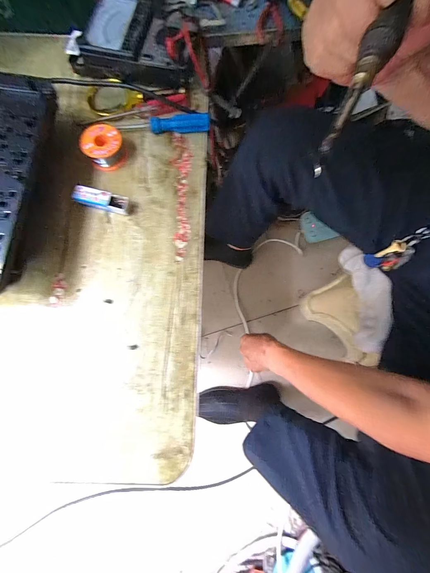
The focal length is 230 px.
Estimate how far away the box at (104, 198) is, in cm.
32.7
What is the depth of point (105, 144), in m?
0.324
